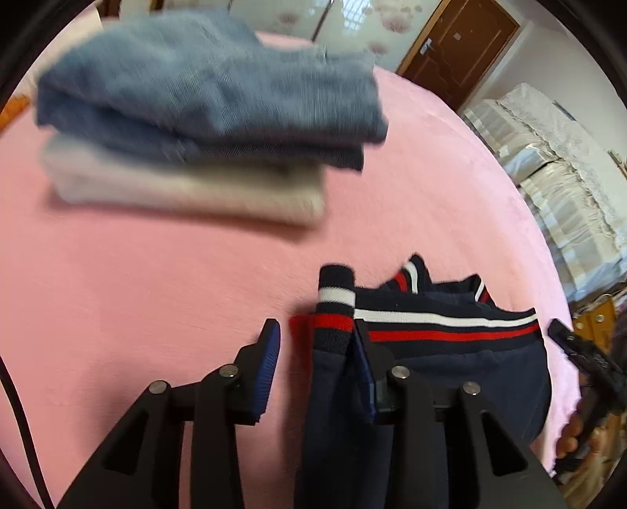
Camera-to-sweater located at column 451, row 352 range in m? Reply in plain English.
About 0.145 m.
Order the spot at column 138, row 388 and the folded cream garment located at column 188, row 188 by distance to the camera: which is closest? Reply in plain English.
The spot at column 138, row 388, it seems.
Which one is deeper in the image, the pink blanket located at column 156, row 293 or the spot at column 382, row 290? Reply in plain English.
The spot at column 382, row 290 is deeper.
